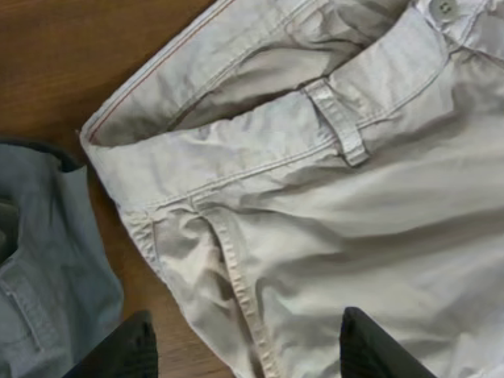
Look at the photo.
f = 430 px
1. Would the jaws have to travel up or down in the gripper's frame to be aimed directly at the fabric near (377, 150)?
down
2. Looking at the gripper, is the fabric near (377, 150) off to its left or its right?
right
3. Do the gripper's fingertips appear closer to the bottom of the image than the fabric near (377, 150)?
yes
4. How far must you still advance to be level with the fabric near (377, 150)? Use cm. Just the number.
17.4
